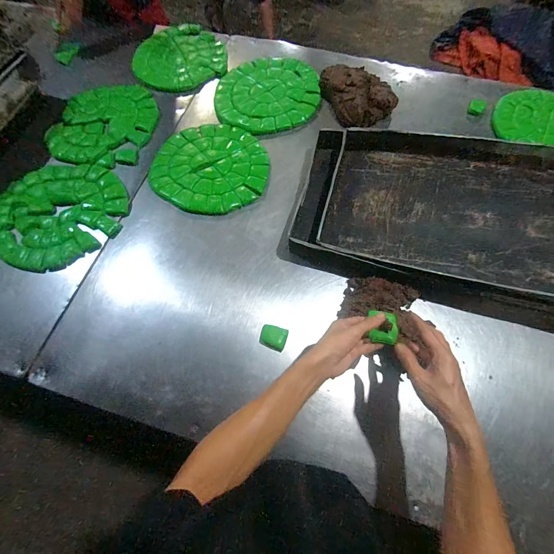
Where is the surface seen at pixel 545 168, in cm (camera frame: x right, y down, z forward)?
(64.0, -25.9, 68.7)

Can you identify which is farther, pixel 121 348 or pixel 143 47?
pixel 143 47

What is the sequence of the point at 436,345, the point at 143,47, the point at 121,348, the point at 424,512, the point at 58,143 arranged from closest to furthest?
the point at 436,345, the point at 424,512, the point at 121,348, the point at 58,143, the point at 143,47

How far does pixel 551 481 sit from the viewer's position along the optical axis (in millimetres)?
500

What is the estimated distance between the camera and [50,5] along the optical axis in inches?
37.64

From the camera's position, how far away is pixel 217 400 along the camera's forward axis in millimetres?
568

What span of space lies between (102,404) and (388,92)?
108.3cm

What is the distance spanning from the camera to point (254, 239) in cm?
70.5

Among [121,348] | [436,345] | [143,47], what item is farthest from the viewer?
[143,47]

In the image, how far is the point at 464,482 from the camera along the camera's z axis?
0.352 metres

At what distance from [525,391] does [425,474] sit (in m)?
0.257

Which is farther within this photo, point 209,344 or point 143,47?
point 143,47

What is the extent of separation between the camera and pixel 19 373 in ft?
1.963

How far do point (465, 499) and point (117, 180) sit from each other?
3.165 feet

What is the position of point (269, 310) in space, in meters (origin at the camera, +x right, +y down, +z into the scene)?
(-0.016, 0.074, 0.634)

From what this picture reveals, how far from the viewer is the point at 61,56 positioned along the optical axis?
3.294 feet

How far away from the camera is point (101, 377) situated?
58.7 cm

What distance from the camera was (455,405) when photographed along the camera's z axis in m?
0.378

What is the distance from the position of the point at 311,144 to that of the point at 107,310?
2.237ft

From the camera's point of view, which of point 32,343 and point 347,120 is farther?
point 347,120

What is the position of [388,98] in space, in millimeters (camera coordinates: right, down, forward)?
(329, -530, 856)

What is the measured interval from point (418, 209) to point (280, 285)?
392mm

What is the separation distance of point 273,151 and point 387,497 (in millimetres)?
830
